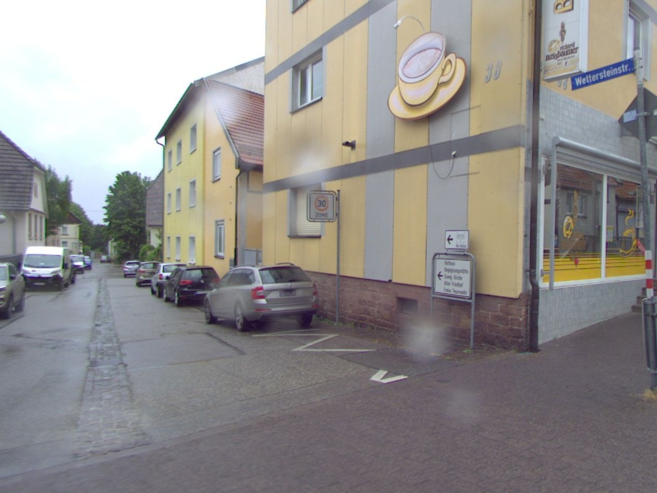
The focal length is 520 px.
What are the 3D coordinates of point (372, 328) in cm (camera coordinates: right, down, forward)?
(94, 167, 1117)

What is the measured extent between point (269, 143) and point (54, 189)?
33.7m

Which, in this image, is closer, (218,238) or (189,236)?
(218,238)

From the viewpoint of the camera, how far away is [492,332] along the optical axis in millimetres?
8120

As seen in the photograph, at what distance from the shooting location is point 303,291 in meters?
11.5

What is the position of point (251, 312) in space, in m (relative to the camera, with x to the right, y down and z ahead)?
(-1.65, 1.36, 11.46)

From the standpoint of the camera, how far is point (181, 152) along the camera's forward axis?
1237 inches

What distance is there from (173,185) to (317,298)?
25417 millimetres

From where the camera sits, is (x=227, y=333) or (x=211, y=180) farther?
(x=211, y=180)

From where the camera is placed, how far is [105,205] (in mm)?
81565

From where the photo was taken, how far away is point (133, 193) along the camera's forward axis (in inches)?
3184

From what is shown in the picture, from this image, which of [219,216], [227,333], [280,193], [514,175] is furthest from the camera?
[219,216]

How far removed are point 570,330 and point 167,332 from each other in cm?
877

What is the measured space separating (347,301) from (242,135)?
1135cm

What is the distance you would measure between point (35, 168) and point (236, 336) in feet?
104

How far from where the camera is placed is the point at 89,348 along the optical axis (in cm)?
1060

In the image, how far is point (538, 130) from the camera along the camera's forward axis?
7615 mm

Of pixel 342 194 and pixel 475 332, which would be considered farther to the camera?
pixel 342 194

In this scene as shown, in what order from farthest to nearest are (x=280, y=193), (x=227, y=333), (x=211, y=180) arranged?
(x=211, y=180), (x=280, y=193), (x=227, y=333)

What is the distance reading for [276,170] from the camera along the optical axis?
622 inches

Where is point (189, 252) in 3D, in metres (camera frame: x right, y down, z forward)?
(-7.51, 0.28, 29.05)

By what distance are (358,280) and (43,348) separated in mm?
6319

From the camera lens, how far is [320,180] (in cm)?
1326
